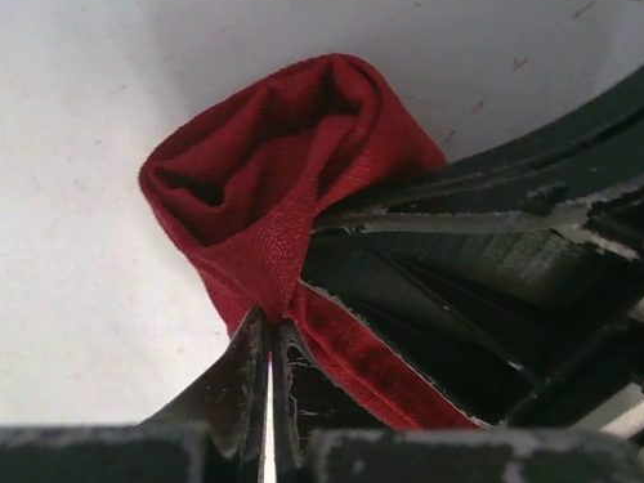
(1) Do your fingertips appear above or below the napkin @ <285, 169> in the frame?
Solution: below
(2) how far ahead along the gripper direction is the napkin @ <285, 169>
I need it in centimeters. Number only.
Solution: 2.9
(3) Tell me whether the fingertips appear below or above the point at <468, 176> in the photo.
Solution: below
